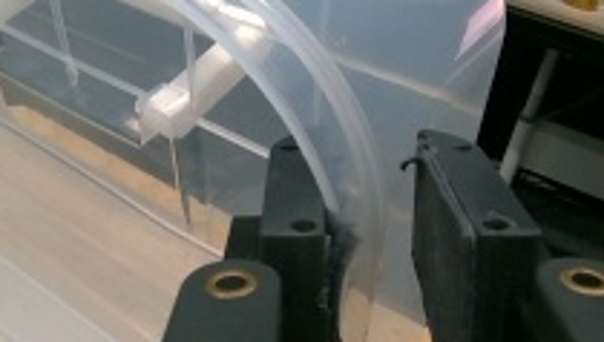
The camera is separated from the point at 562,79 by 159.5 centimetres.
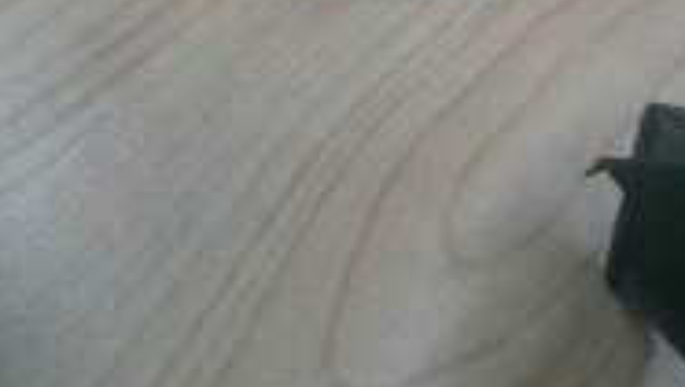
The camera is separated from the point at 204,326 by 9.4 centimetres.
